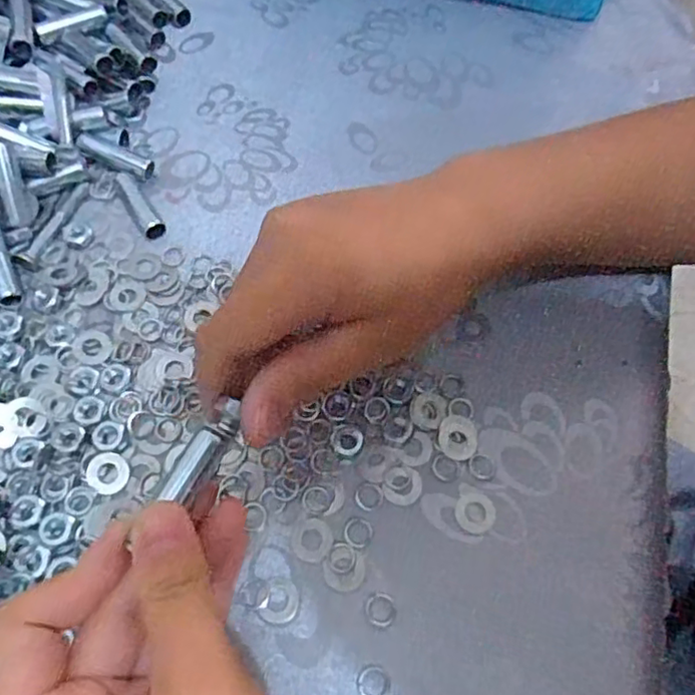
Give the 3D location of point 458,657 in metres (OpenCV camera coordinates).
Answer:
(0.041, 0.114, 0.234)

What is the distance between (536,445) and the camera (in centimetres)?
27.1

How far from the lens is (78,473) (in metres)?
0.257

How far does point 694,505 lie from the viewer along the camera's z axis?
415mm

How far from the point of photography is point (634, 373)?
29.0 cm

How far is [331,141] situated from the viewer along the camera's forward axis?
0.347 meters

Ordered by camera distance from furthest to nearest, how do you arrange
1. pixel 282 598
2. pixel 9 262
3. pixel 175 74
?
pixel 175 74 > pixel 9 262 > pixel 282 598

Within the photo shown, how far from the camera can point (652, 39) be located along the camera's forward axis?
391 mm

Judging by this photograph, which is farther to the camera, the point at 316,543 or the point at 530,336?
the point at 530,336

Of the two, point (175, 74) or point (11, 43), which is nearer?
point (11, 43)

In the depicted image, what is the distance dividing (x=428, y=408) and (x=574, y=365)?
71mm

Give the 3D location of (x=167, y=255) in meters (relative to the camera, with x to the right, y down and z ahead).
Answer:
(-0.088, -0.045, 0.311)

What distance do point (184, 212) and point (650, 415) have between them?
0.244 meters

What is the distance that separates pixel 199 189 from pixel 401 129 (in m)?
0.116

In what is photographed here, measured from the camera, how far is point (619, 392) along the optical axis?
284 mm

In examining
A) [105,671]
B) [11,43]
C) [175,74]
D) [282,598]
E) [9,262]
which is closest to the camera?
[105,671]

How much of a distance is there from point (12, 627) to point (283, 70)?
0.317m

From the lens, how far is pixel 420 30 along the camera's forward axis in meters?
0.390

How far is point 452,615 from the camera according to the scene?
24.1cm

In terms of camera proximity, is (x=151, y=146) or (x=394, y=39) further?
(x=394, y=39)

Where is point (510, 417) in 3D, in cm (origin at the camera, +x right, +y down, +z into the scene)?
(7.1, 3.1, 27.6)

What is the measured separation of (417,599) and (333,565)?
0.035m

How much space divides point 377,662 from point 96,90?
0.312 m
